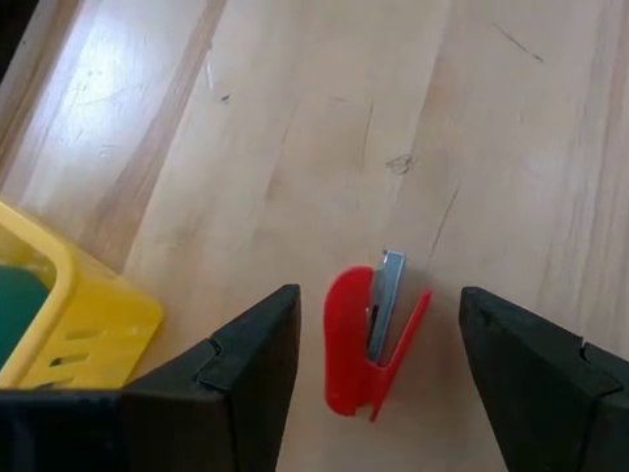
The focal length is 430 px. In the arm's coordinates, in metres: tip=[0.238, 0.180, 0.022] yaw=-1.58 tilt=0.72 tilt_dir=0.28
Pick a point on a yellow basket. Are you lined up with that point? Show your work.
Yellow basket: at (87, 336)
Going straight down, the gripper lands at: (396, 325)
Gap right in the picture: about -0.075 m
Gap up in the picture: about -0.006 m
Picture right, in the arm's axes = (cos(yaw), sin(yaw)) = (cos(-1.58), sin(-1.58)) = (-0.009, -1.000)
Picture up, in the arm's axes = (-sin(yaw), cos(yaw)) = (1.000, -0.009)
Move = gap right * picture right + gap up * picture up = -0.075 * (-0.009, -1.000) + (-0.006) * (1.000, -0.009) = (-0.005, 0.075) m
Target = tip + move = (0.238, 0.180) + (-0.005, 0.075) = (0.233, 0.255) m
Length of the move = sqrt((-0.005)^2 + 0.075^2) = 0.075 m
Lined up (within 0.02 m)? 0.075 >= 0.02, so no
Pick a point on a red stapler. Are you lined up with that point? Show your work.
Red stapler: at (363, 289)
Going straight down, the gripper lands at: (396, 325)
Gap right in the picture: about -0.007 m
Gap up in the picture: about 0.009 m
Picture right, in the arm's axes = (cos(yaw), sin(yaw)) = (cos(-1.58), sin(-1.58)) = (-0.009, -1.000)
Picture up, in the arm's axes = (-sin(yaw), cos(yaw)) = (1.000, -0.009)
Move = gap right * picture right + gap up * picture up = -0.007 * (-0.009, -1.000) + 0.009 * (1.000, -0.009) = (0.009, 0.007) m
Target = tip + move = (0.238, 0.180) + (0.009, 0.007) = (0.247, 0.187) m
Length of the move = sqrt(0.009^2 + 0.007^2) = 0.011 m
Lined up (within 0.02 m)? 0.011 < 0.02, so yes
